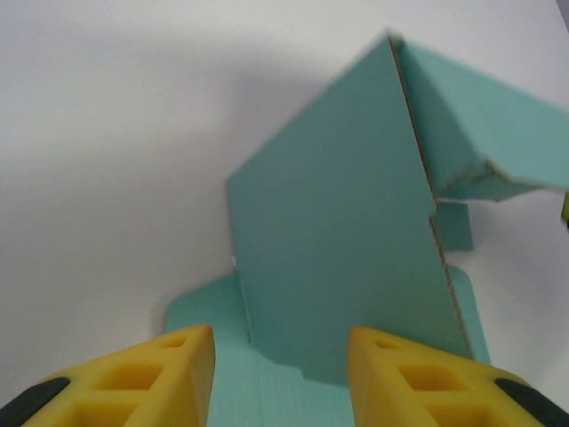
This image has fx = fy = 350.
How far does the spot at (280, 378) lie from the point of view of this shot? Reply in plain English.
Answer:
I'd say 161 millimeters.
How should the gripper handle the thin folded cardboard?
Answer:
Grip a panel edge gently to avoid crushing it.
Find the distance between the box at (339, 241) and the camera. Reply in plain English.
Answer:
Maybe 101 millimeters.
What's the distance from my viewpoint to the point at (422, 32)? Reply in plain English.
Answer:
Roughly 301 millimeters.
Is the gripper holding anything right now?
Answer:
No, its yellow fingers are open and don't appear to be gripping anything.
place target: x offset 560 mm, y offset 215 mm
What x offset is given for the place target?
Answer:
560 mm
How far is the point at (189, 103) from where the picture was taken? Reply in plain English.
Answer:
Approximately 164 millimeters.
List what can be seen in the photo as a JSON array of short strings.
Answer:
["teal folded cardboard box", "white surface", "yellow gripper fingers"]
